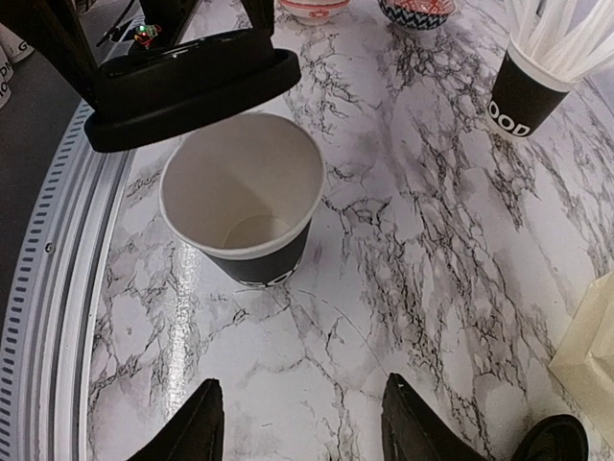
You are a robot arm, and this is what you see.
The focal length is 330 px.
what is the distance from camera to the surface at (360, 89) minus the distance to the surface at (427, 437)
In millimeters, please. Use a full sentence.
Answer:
Along the optical axis, the surface at (360, 89) lies beyond the surface at (427, 437) by 289 mm.
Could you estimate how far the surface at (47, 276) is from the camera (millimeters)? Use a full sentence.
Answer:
The z-distance from the camera to the surface at (47, 276) is 256 mm.
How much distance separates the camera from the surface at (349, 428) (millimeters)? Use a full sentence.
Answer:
Along the camera's viewing axis, the surface at (349, 428) is 204 mm out.
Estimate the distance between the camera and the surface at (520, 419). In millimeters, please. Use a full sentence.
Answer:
The surface at (520, 419) lies at roughly 196 mm from the camera.
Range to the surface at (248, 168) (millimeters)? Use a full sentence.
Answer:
Looking through the camera, the surface at (248, 168) is about 222 mm away.
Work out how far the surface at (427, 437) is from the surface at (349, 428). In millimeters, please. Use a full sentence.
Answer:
A straight line from the surface at (427, 437) to the surface at (349, 428) would be 174 mm long.
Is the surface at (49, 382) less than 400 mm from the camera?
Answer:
Yes.
